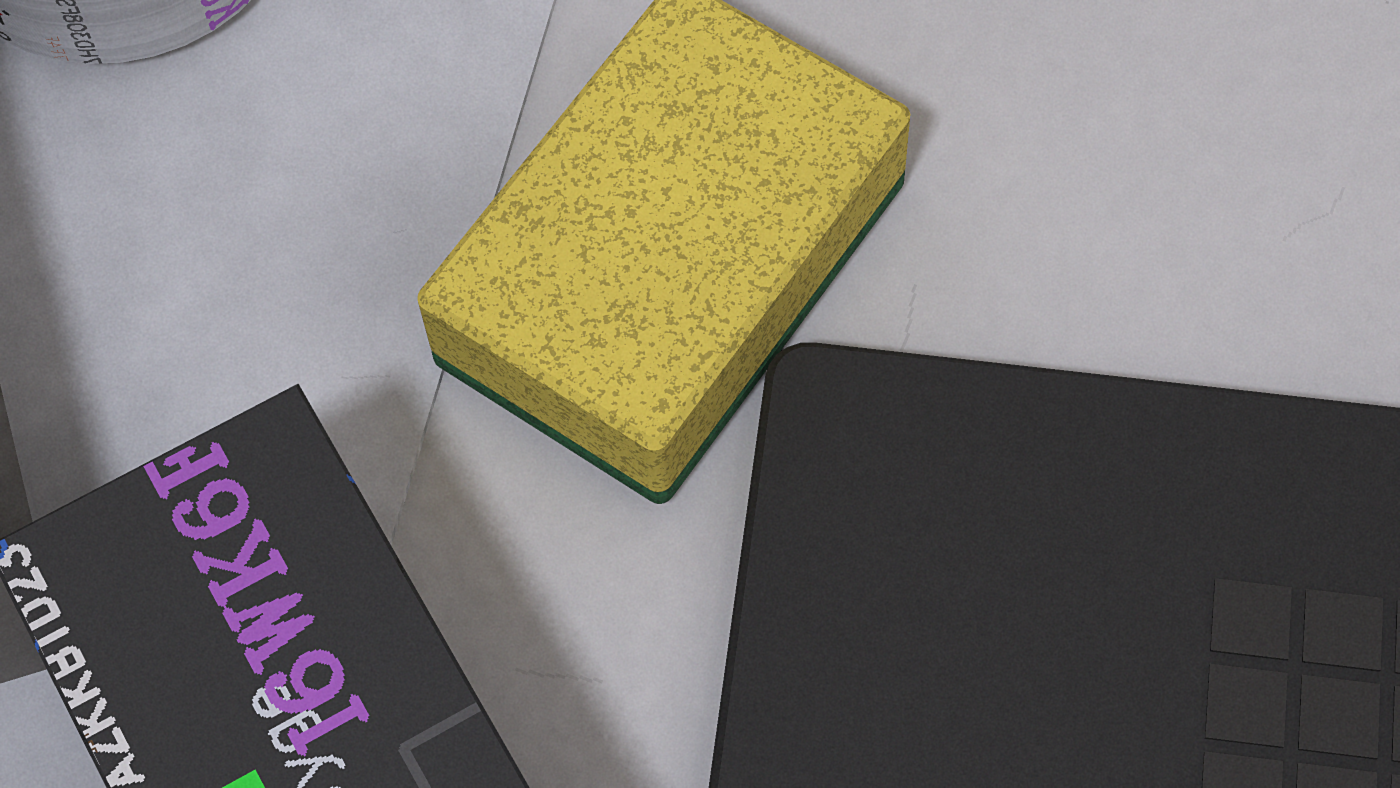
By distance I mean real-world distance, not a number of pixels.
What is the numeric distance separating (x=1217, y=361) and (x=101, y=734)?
0.849 feet

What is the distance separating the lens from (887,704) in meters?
0.562

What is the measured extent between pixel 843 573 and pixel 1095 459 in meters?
0.060

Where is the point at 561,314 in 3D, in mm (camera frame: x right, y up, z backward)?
(-29, 17, -575)

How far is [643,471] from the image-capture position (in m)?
0.577

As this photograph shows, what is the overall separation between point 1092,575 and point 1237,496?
0.036 meters

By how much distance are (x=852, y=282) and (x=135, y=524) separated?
0.590 ft

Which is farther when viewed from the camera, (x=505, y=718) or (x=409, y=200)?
(x=409, y=200)

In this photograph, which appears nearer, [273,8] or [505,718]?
[505,718]

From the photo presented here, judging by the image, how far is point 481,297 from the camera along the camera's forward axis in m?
0.577

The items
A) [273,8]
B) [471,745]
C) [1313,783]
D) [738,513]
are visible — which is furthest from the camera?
[273,8]

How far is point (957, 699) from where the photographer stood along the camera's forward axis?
0.562 metres

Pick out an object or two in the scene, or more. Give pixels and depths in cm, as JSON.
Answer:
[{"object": "sponge", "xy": [666, 239], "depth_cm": 58.1}]

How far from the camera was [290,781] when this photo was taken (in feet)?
1.630

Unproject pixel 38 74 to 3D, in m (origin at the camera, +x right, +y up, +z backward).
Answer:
(-0.156, 0.075, -0.640)

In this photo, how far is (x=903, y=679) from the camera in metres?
0.564

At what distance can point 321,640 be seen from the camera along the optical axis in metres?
0.508

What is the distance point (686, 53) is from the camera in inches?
23.63
